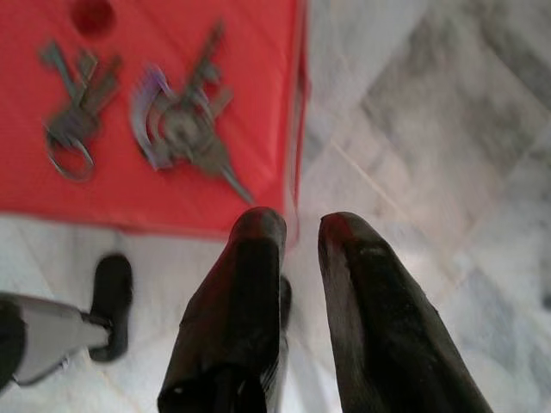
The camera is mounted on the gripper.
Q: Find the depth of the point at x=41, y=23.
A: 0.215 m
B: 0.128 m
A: A
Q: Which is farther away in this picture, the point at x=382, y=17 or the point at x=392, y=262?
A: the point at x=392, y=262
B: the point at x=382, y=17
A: B
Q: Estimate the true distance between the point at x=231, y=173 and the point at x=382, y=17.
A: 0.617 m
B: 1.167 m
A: A
